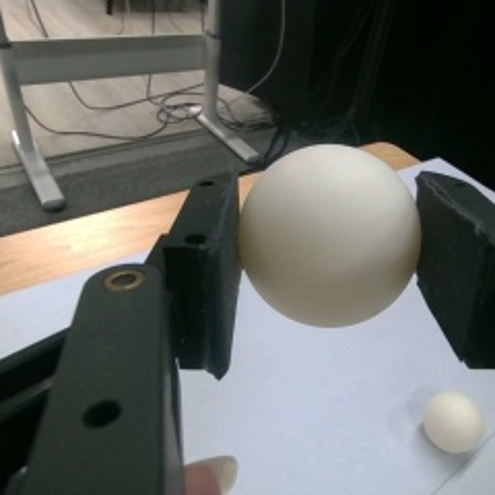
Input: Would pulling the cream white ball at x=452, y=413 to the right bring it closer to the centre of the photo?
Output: no
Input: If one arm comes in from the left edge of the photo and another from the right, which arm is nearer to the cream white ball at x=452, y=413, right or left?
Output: right
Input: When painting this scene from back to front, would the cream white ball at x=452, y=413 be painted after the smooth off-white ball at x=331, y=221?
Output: no
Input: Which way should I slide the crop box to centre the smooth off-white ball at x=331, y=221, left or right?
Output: right
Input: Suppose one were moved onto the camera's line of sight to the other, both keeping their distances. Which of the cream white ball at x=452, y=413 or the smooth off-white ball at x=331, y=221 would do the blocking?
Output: the smooth off-white ball
